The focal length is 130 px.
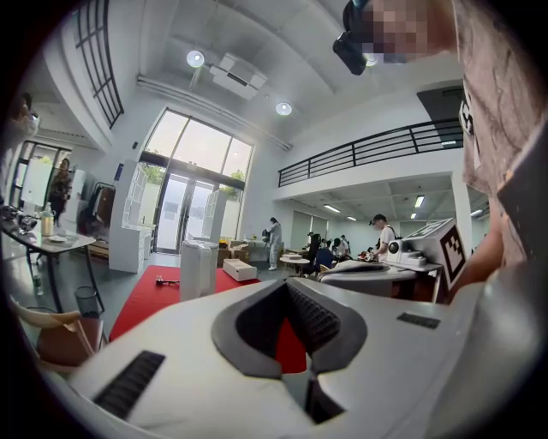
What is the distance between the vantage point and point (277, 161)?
15.684 feet

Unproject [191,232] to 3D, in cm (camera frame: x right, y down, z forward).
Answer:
(-244.6, 44.0, 317.0)

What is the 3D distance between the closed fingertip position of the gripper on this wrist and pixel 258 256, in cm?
407.6

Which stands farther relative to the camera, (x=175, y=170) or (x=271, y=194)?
(x=271, y=194)

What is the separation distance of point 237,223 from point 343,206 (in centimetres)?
405.0

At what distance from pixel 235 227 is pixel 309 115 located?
14.975ft

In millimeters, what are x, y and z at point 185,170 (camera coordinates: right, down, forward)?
(-2604, -1299, 2999)

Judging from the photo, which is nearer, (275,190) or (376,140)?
(376,140)

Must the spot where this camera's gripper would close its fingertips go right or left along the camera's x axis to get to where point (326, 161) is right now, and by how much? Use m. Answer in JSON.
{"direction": "right", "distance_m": 1.330}

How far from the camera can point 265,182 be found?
4.421 meters

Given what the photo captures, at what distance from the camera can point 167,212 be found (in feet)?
9.152

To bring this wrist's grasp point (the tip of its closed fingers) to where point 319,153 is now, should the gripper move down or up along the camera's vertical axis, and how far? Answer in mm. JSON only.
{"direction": "up", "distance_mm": 1905}

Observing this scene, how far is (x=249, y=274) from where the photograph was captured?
881mm

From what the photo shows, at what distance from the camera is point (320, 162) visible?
11.599 ft

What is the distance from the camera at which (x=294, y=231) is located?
5434 mm

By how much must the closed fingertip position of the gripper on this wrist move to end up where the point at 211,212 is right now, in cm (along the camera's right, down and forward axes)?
(-159.1, -16.5, 267.4)

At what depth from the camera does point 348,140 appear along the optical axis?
2.890m

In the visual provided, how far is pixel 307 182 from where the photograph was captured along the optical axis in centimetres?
353.7

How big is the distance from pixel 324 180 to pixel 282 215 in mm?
2231

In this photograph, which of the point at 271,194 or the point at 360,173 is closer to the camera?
the point at 360,173

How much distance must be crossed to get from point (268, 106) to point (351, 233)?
6.509 metres

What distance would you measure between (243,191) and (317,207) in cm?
337.5

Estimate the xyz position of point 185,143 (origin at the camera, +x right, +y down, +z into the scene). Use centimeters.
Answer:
(-272.7, -213.3, 295.8)

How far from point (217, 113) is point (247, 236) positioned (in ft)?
12.967

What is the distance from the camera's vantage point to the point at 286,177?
4.528m
